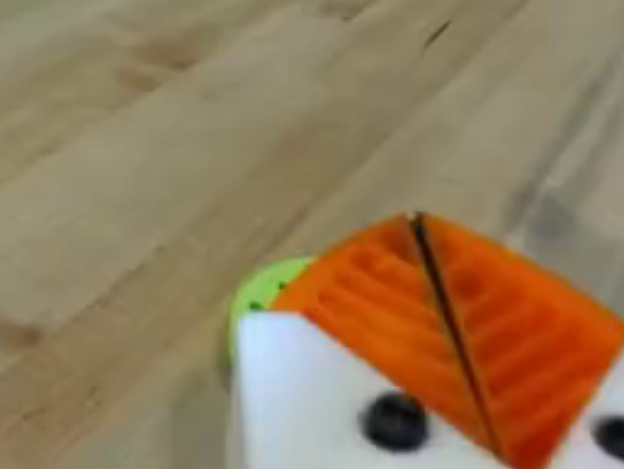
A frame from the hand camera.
When the spot at column 71, row 334 and the spot at column 156, row 59 are compared by distance to the camera, the closer is the spot at column 71, row 334.
The estimated depth of the spot at column 321, row 193 from the camera is 19.1 inches.
Between the spot at column 314, row 95 and the spot at column 180, row 171, the object deeper in the scene is the spot at column 314, row 95.
